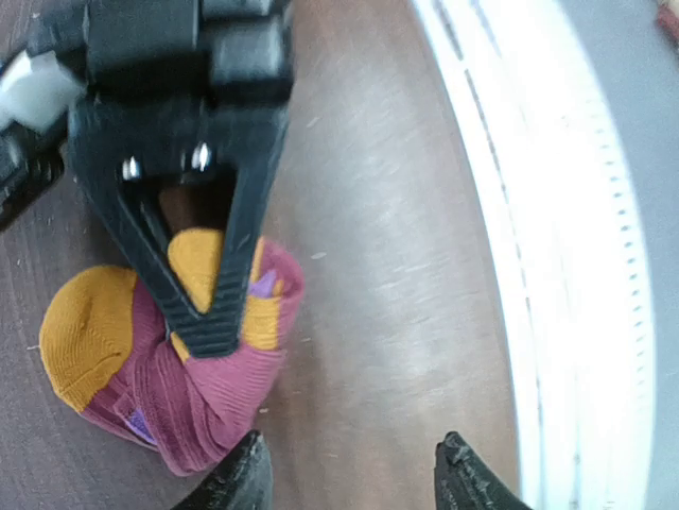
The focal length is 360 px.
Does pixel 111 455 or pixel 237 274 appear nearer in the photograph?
pixel 237 274

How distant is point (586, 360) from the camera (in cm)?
17.9

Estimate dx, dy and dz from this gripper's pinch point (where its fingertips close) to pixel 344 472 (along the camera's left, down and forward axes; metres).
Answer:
(0.003, 0.048, 0.063)

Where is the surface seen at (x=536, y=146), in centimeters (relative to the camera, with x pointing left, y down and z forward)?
(-10.9, -7.0, 18.0)

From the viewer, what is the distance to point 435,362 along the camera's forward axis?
16.6cm

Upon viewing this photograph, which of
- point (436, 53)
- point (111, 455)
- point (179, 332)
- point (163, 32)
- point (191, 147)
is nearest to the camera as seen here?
point (163, 32)

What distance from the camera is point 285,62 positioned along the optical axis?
2.75 inches

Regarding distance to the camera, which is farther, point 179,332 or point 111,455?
point 111,455

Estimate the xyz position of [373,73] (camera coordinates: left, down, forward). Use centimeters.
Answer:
(-1.3, -10.0, 16.9)

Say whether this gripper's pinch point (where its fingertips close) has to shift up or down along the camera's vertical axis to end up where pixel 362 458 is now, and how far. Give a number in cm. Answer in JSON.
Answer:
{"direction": "down", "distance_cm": 4.1}

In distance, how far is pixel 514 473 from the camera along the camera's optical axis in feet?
0.559

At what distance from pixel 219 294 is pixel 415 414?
0.371ft

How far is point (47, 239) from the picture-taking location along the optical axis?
0.453ft

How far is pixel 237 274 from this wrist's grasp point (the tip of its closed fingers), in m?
0.062

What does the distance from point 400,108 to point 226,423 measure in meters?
0.165

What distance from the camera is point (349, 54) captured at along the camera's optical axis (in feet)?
0.549

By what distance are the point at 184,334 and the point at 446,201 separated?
132 millimetres

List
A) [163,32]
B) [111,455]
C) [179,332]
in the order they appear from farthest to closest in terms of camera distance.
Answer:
[111,455]
[179,332]
[163,32]

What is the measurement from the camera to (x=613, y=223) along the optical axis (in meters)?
0.186

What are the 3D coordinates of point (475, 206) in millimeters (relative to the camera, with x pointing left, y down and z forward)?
(-65, -30, 173)

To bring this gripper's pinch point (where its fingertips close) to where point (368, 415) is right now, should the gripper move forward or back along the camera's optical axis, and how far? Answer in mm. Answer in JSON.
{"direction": "forward", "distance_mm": 66}

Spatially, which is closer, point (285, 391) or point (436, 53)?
point (285, 391)

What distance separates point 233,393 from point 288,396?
40mm

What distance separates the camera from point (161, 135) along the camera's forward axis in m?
0.081

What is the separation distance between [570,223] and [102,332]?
9.61 inches

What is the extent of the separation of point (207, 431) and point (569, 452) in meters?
0.209

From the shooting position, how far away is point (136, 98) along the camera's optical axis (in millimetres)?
75
